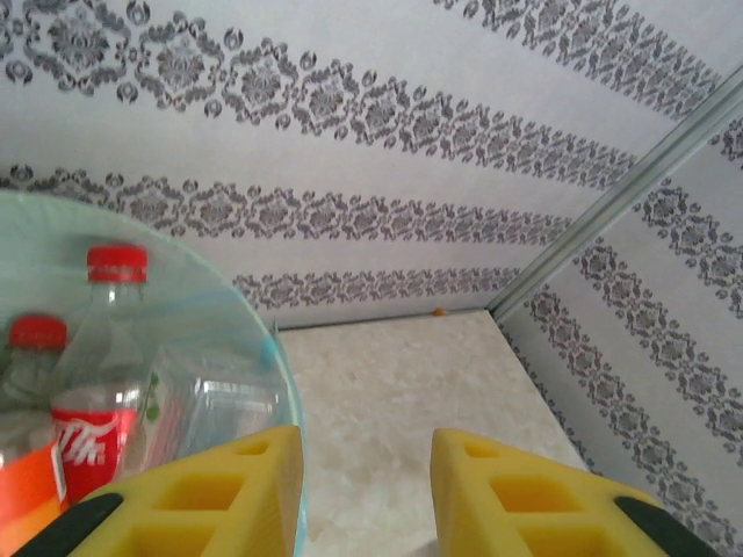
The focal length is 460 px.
Relative to the end effector, the red Coca-Cola label seen at (91, 435) falls on the left.
From the end effector fingertips to the red cap seen at (112, 263) it is 21cm.
